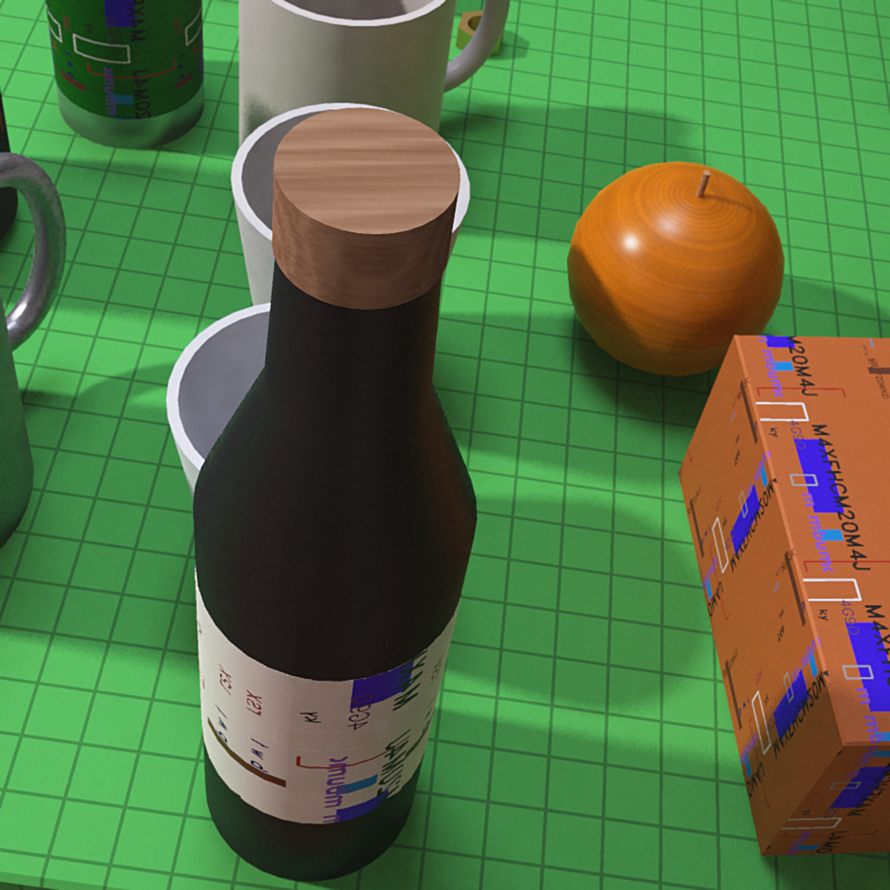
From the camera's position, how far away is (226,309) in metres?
0.517

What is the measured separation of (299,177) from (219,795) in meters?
0.205

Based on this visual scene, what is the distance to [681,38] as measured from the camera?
2.130ft

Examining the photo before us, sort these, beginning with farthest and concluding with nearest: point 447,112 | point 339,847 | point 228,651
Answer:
1. point 447,112
2. point 339,847
3. point 228,651

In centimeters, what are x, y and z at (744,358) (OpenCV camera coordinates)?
(9.0, -2.6, 43.1)

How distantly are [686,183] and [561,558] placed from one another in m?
0.133

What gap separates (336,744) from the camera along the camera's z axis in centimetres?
32.6

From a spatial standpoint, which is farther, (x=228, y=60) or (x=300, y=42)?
(x=228, y=60)

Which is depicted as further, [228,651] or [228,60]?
[228,60]

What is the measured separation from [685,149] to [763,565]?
248 millimetres

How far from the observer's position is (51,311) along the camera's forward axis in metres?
0.507

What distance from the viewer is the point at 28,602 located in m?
0.435

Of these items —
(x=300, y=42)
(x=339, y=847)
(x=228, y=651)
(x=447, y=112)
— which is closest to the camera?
(x=228, y=651)

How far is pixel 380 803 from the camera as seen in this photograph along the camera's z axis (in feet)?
1.196

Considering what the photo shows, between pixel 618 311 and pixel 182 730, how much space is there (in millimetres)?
197

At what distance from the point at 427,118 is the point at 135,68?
0.111 metres

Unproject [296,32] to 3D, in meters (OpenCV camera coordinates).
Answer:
(-0.050, -0.140, 0.485)

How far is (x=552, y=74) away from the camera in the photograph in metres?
0.623

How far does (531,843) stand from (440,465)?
17.0cm

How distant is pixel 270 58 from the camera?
50.1cm

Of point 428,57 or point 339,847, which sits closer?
point 339,847

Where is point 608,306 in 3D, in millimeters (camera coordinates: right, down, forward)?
(55, -47, 484)

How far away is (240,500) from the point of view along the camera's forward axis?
0.278 meters
